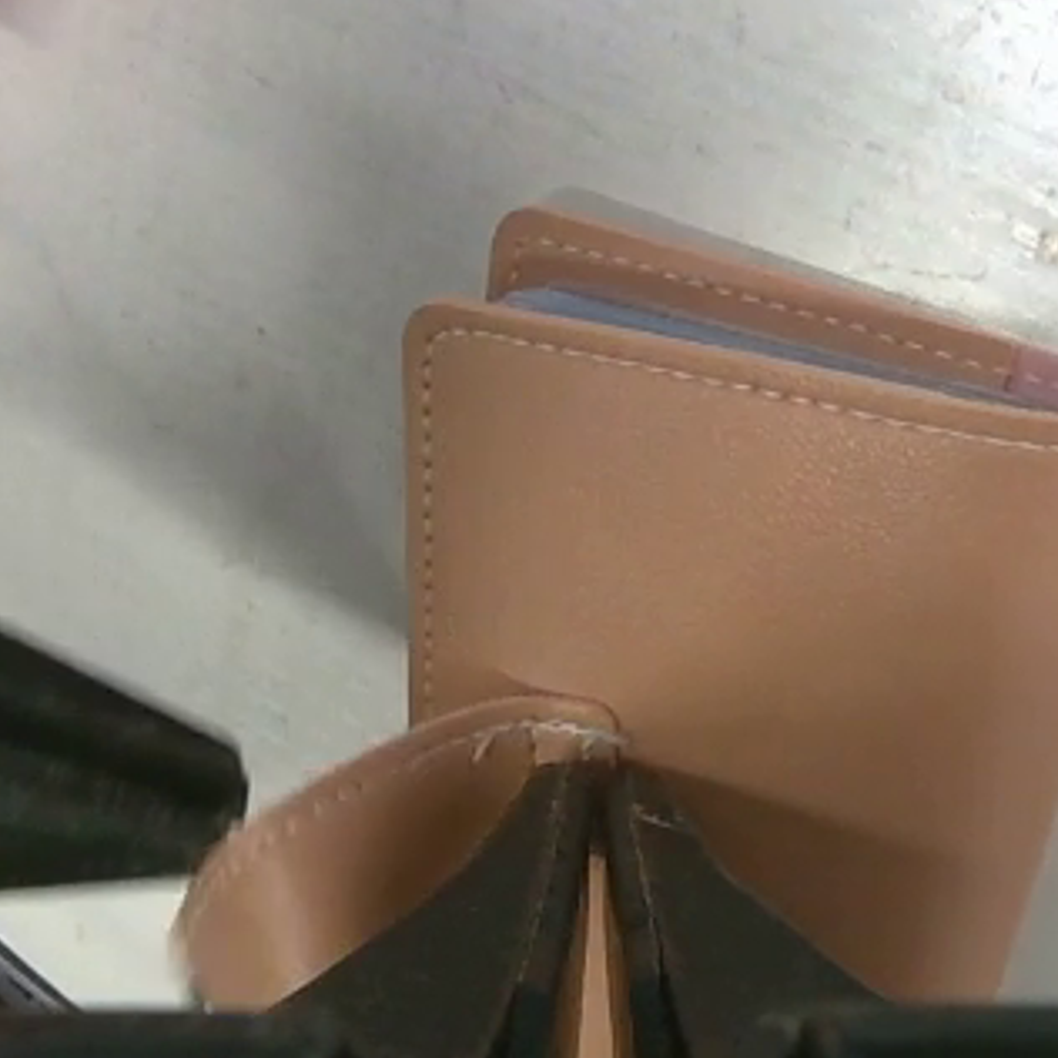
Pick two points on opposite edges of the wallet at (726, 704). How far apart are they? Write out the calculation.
Actual size ≈ 7.3 cm
Edges: (411, 606), (1053, 806)
Apparent size = √((1053 - 411)² + (806 - 606)²) = 672 px
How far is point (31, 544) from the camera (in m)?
0.21
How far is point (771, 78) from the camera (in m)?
0.13
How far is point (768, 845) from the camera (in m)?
0.14
